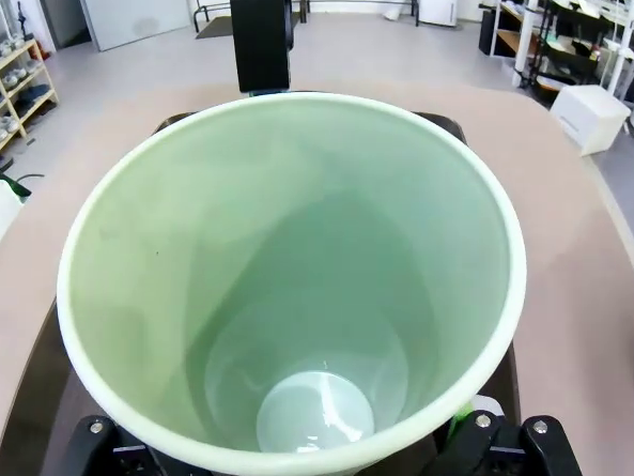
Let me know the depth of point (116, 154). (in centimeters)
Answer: About 37.9cm.
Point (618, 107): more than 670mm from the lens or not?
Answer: Yes.
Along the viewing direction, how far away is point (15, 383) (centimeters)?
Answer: About 20.8cm.
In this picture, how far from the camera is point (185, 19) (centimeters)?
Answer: About 328.3cm.
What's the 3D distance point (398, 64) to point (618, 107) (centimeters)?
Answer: About 146.7cm.
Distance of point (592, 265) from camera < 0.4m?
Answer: Yes.
